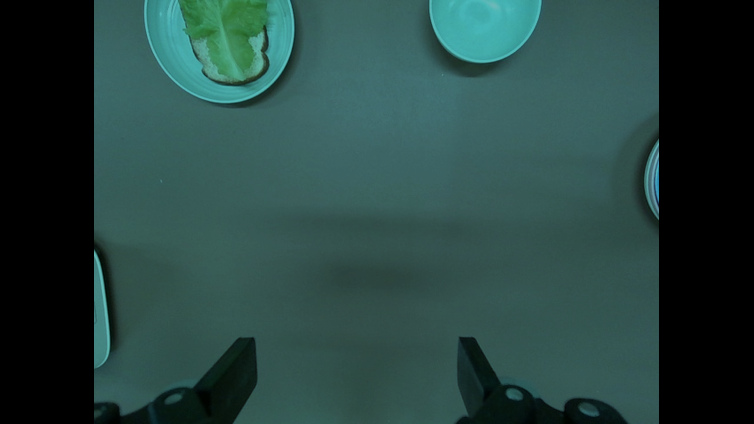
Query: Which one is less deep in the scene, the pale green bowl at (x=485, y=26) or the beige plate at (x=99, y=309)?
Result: The pale green bowl, I think.
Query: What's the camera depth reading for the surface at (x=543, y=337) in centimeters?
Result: Close to 54.8 cm.
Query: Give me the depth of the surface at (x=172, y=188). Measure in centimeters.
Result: I'd say 52.0 cm.
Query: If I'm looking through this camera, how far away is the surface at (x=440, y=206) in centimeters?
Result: Somewhere near 51.1 cm.
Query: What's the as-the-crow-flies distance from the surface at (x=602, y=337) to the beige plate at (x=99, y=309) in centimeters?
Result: Around 80.6 cm.
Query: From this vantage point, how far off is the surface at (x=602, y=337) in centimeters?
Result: Maybe 54.5 cm.
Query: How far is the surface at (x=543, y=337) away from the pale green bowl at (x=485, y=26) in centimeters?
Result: That's roughly 47.5 cm.
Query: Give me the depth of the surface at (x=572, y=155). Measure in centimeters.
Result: The camera is 49.3 cm from the surface at (x=572, y=155).
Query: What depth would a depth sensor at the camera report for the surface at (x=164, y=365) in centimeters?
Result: About 58.0 cm.
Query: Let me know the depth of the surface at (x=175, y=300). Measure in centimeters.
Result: I'd say 55.6 cm.
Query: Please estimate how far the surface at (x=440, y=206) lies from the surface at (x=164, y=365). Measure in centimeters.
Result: About 53.5 cm.
